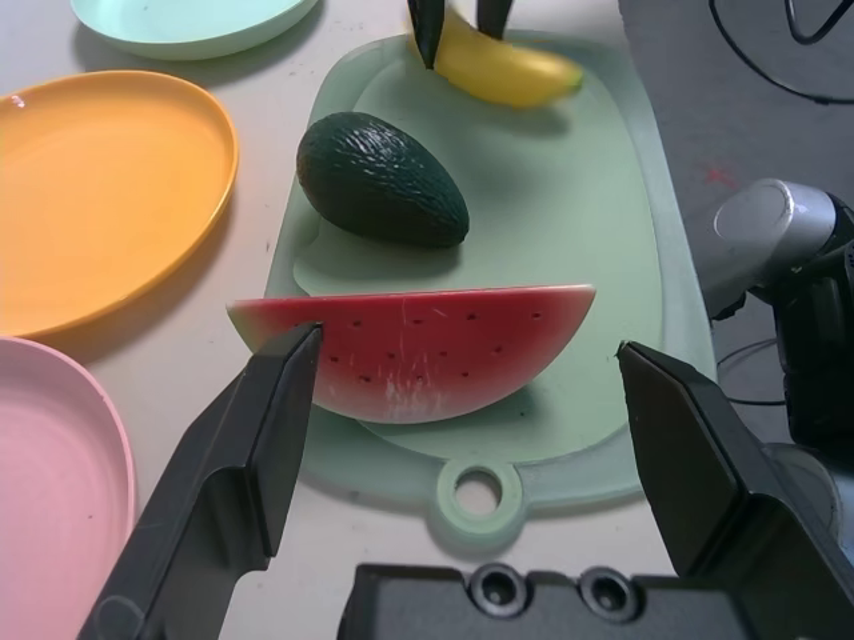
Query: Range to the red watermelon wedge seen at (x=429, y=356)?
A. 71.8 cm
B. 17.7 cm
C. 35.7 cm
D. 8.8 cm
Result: B
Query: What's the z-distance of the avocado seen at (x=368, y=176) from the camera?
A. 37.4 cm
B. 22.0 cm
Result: B
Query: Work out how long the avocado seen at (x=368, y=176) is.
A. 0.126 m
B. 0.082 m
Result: B
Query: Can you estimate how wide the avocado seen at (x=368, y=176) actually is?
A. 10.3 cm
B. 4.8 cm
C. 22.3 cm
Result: B
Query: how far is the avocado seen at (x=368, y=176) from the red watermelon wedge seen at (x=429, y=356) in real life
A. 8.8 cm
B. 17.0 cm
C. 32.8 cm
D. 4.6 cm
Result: A
